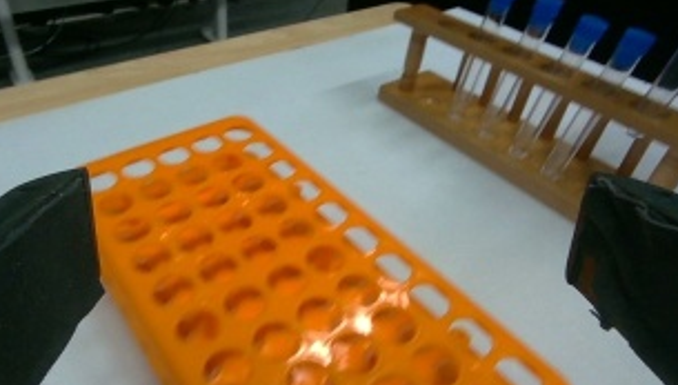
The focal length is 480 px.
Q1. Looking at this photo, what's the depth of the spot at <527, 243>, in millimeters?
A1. around 331 millimeters

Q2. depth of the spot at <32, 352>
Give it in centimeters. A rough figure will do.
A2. around 6 centimeters

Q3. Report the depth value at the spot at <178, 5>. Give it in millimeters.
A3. around 2208 millimeters

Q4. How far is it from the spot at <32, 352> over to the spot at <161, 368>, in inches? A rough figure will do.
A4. around 6 inches

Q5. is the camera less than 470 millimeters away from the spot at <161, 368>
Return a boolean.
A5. true

